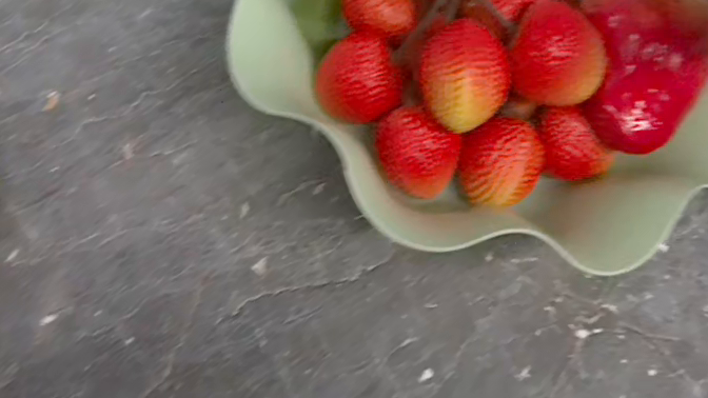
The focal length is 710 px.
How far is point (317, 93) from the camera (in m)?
0.30
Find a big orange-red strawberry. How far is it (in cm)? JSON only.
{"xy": [358, 83], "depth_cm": 29.1}
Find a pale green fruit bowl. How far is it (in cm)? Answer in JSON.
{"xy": [604, 219], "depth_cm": 27.9}
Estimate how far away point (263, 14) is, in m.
0.28
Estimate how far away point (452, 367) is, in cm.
27.7
